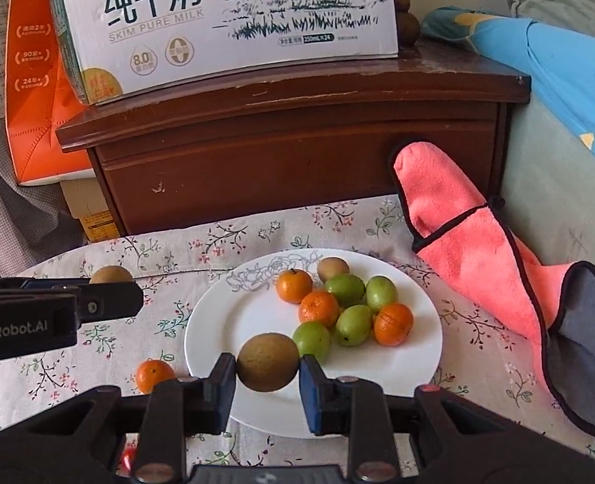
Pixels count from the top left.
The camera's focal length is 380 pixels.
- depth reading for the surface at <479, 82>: 31.0 cm
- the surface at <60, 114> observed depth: 42.8 cm
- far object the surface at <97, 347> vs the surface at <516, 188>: the surface at <516, 188>
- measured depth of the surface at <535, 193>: 32.9 cm
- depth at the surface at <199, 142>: 35.7 cm
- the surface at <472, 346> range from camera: 27.6 cm
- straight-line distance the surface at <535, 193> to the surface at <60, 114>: 59.1 cm
